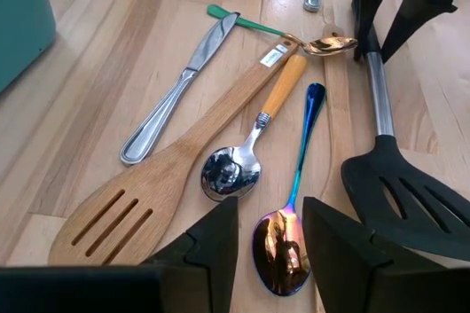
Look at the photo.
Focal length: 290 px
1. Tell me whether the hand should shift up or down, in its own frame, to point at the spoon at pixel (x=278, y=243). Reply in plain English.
The gripper should go down.
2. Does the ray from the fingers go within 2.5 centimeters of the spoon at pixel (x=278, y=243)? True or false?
False.
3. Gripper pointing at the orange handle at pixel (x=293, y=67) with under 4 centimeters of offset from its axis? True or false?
False.
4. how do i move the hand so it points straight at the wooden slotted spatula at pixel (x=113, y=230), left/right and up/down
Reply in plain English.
Adjust 9 centimeters left and 5 centimeters down.
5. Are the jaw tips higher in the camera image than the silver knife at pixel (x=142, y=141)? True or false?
False.
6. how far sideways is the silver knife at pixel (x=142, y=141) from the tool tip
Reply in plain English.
Looks like 9 centimeters left.
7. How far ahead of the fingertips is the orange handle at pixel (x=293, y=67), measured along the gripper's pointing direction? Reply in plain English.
Close to 20 centimeters.
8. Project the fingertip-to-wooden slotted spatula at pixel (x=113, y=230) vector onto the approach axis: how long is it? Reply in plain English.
Estimated 6 centimeters.
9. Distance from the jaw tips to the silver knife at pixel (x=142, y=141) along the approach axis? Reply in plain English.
Approx. 12 centimeters.
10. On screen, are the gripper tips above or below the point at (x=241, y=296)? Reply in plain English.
In the photo, the gripper tips are above the point at (x=241, y=296).
